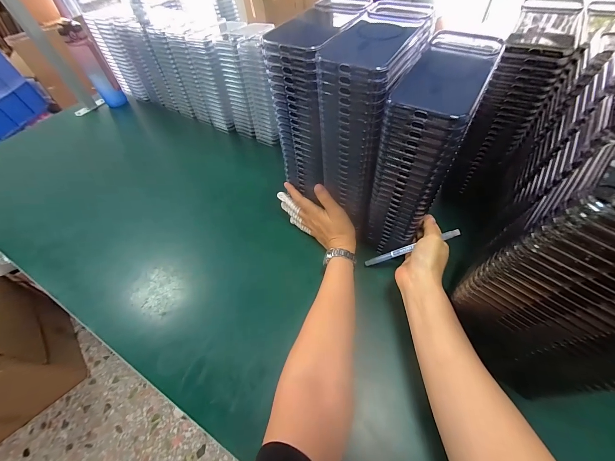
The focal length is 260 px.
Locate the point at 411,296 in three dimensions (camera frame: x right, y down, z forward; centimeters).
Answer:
(13.3, 8.4, 33.8)

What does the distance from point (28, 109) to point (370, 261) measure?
96.49 inches

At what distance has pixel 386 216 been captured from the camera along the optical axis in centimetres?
39.4

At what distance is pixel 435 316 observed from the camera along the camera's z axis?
0.314 m

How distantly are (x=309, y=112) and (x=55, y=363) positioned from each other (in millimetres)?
1366

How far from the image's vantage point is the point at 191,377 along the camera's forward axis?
1.232 ft

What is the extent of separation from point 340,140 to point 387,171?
7.2cm

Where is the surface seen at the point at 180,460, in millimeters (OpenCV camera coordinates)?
(-444, 806, 927)

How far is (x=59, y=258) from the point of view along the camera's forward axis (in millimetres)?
553

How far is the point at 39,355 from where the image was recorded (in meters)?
0.945

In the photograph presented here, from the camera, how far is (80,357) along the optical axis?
1139 millimetres

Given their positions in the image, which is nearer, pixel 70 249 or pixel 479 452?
pixel 479 452

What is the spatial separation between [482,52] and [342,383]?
1.339ft

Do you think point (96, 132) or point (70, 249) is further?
point (96, 132)

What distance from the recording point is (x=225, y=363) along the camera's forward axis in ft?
1.282

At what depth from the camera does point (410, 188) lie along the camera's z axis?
0.328 metres

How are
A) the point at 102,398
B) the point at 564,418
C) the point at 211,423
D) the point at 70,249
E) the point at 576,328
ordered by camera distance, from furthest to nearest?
the point at 102,398 > the point at 70,249 > the point at 564,418 > the point at 211,423 > the point at 576,328

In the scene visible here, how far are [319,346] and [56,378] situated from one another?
1323 millimetres

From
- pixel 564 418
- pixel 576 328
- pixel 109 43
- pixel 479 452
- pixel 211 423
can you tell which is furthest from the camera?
pixel 109 43

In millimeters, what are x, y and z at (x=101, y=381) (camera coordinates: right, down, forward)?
(-849, 622, 1089)

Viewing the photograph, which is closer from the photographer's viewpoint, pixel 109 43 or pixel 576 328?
pixel 576 328

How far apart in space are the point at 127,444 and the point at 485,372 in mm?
1261

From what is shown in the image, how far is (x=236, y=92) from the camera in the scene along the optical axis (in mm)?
664
